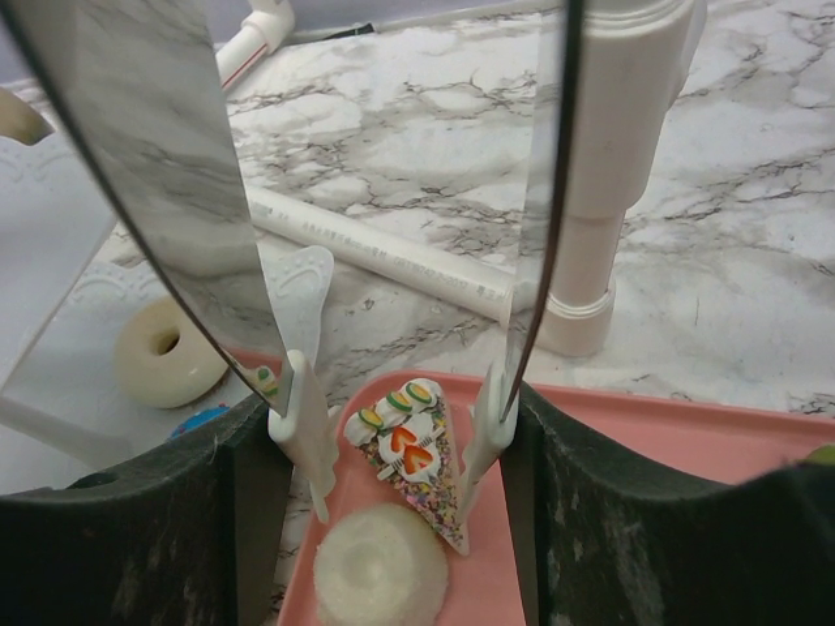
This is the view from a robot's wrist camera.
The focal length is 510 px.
How far do I shift left or right to line up with the small toy pastry @ 381,570? left by 1.0 centimetres
depth of the small toy pastry @ 381,570 19.9 centimetres
